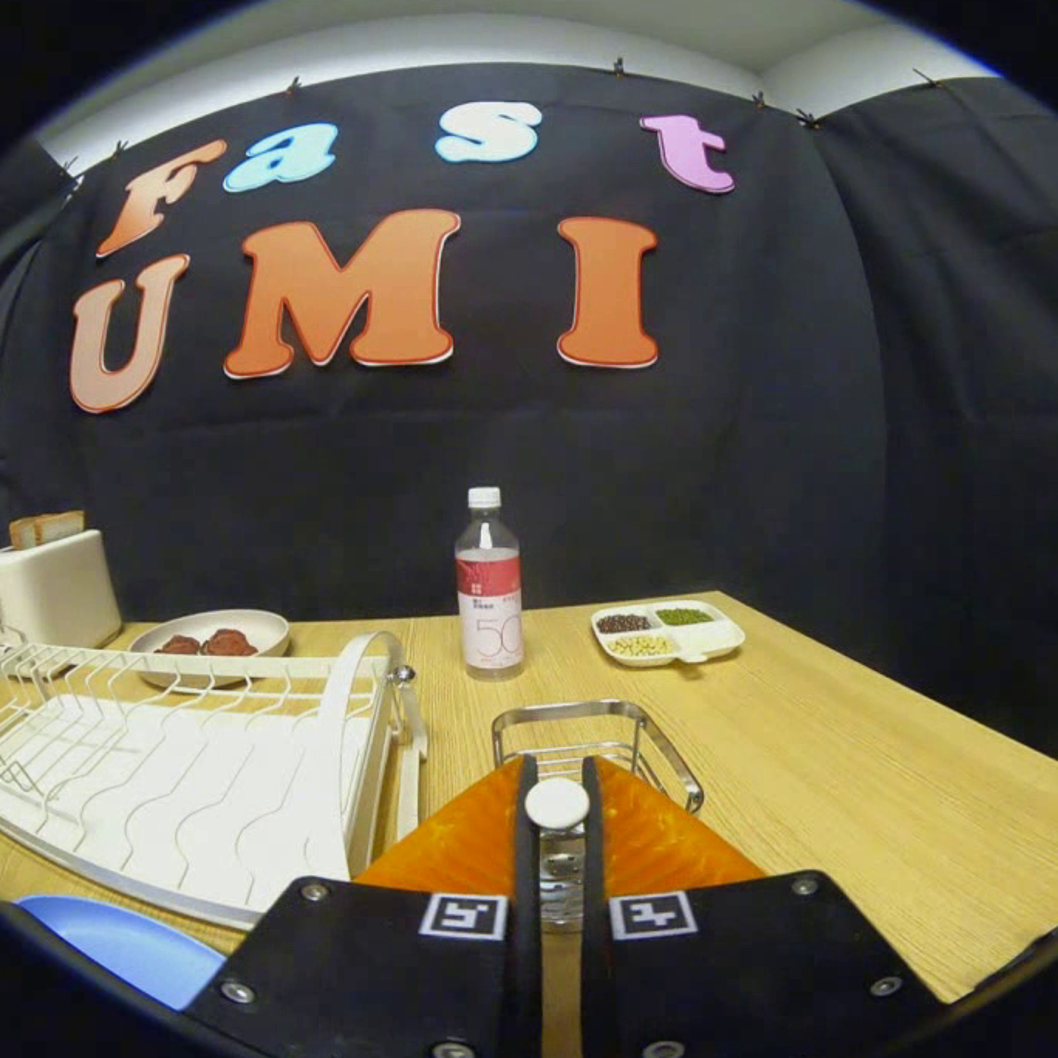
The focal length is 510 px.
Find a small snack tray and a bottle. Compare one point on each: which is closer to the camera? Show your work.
Small snack tray: pixel (675, 639), depth ≈ 49.6 cm
Bottle: pixel (489, 551), depth ≈ 43.3 cm
Comparison: 43.3 < 49.6
Closer: bottle
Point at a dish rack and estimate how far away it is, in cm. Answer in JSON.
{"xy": [194, 794], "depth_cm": 22.5}
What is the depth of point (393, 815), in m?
0.251
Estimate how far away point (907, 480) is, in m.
0.701
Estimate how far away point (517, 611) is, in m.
0.455
